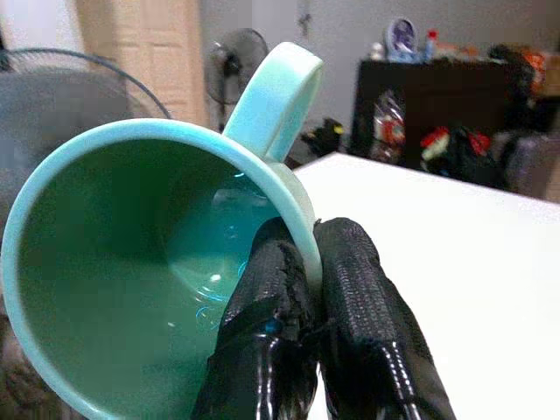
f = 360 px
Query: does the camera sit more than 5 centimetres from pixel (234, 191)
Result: yep
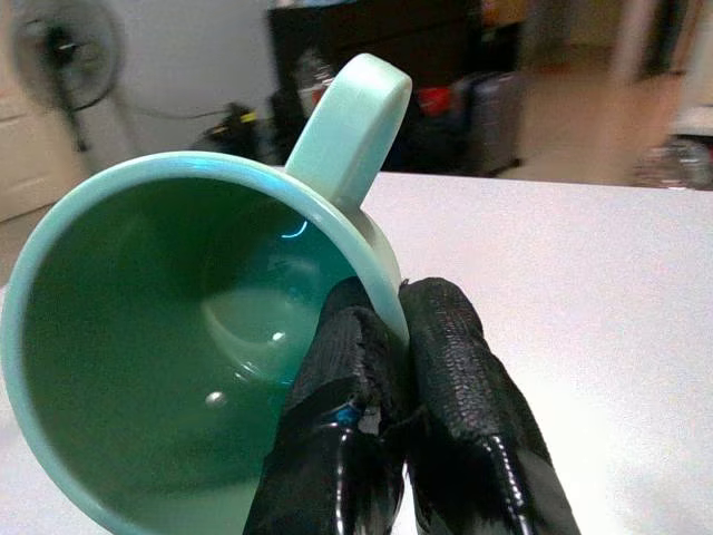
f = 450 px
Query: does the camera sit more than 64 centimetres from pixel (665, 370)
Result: nope
